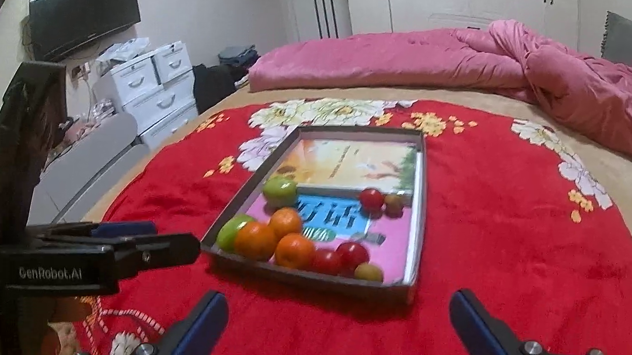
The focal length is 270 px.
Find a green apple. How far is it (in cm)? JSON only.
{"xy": [228, 232], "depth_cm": 26.6}
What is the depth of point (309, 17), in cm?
272.9
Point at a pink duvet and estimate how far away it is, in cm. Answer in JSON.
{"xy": [518, 62], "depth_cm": 59.0}
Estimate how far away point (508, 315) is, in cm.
19.0
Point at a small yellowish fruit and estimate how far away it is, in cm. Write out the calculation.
Pixel: (368, 272)
Edges: (354, 270), (383, 273)
Size in pixels = √((383 - 354)² + (273 - 270)²) = 29 px
Physical size ≈ 2.5 cm
Depth = focal length · physical size / size in pixels = 270 · 2.5 / 29 = 23.3 cm
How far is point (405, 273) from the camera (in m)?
0.246
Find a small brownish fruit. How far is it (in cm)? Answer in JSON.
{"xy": [394, 204], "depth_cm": 30.3}
